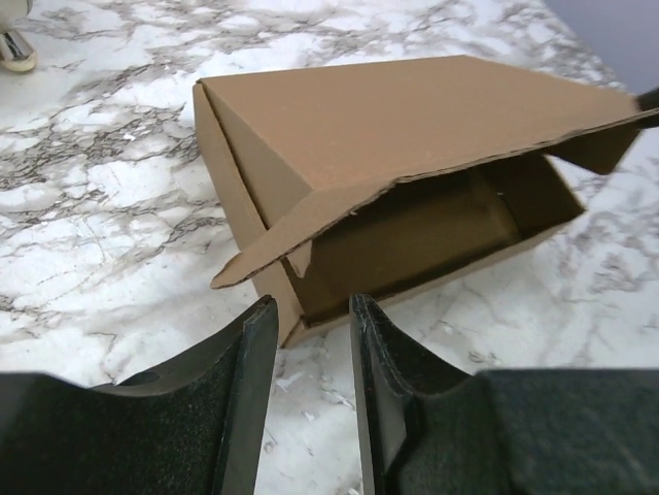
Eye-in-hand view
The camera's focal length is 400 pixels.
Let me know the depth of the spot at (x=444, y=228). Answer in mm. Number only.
347
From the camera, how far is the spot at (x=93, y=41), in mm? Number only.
349
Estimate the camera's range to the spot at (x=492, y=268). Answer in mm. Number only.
349
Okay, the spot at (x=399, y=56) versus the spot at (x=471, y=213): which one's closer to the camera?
spot at (x=471, y=213)
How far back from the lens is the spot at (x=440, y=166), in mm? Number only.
162
